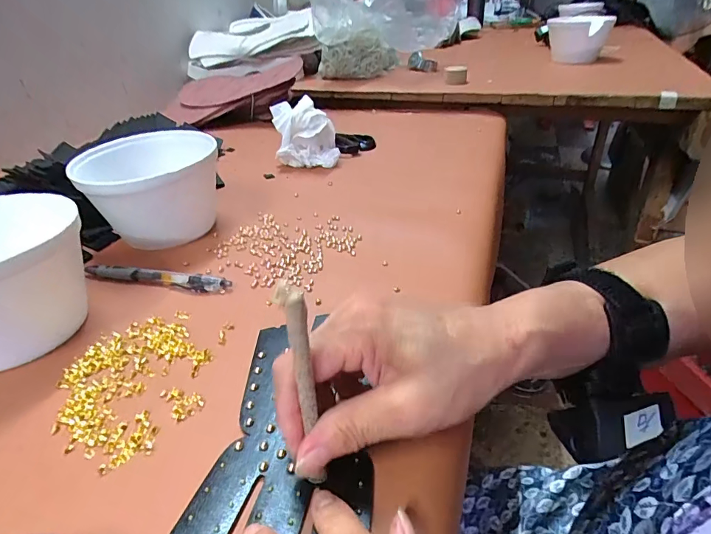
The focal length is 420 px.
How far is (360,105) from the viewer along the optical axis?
74.8 centimetres

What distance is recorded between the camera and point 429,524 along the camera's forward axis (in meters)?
0.189

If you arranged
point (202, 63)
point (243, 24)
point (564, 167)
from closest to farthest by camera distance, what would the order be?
point (202, 63) < point (243, 24) < point (564, 167)

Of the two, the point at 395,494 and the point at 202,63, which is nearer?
the point at 395,494

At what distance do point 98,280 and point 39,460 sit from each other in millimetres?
180

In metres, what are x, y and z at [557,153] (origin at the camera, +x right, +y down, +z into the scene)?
(0.996, -0.563, 2.086)

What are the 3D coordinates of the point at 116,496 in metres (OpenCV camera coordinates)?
(-0.116, 0.111, 0.205)

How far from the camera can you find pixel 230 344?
11.43 inches

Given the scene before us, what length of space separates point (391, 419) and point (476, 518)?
0.295 metres

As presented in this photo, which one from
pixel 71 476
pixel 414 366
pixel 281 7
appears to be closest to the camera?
pixel 414 366

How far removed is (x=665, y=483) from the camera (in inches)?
7.99

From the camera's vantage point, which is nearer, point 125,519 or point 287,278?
point 125,519

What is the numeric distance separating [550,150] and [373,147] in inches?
68.64

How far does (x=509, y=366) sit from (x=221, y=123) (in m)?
0.737

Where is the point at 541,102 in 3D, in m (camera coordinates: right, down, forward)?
(0.287, -0.253, 0.650)

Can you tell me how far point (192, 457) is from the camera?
21.9cm

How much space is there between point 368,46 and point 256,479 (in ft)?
2.413

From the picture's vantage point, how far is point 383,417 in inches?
7.02

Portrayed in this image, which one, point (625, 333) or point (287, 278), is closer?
point (625, 333)

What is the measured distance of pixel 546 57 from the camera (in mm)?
1033

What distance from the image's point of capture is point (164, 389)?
0.853 feet

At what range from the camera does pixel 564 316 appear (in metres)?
0.214

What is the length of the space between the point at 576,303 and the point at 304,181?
14.72 inches
